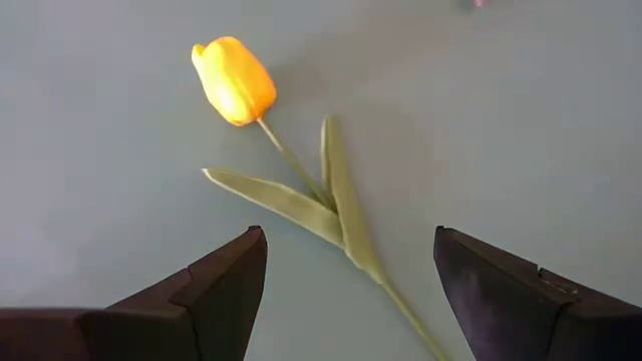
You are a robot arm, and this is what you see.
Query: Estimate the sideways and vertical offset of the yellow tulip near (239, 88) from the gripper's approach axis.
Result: 54 millimeters left, then 44 millimeters up.
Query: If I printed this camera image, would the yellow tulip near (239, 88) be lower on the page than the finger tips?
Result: No.
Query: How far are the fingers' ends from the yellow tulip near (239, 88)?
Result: 103 millimeters.
